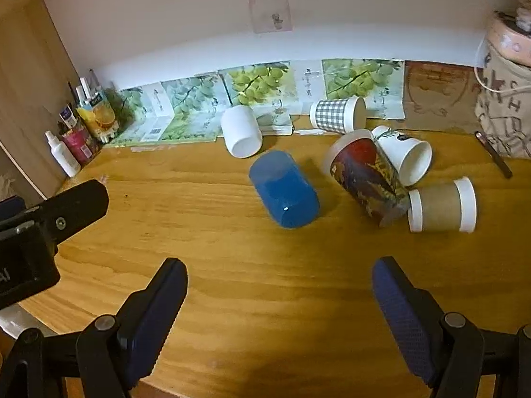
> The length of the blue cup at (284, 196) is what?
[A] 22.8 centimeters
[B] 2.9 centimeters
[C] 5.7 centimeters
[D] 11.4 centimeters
[D]
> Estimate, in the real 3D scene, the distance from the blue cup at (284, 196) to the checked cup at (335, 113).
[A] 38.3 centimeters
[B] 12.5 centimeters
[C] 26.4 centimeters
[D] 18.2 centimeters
[D]
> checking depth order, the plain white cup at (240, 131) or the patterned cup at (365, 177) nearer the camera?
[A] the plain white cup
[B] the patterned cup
[B]
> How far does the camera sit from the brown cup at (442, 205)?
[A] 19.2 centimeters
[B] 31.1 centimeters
[B]
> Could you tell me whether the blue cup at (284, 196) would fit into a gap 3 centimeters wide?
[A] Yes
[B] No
[B]
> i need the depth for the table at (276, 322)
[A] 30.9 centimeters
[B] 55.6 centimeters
[A]
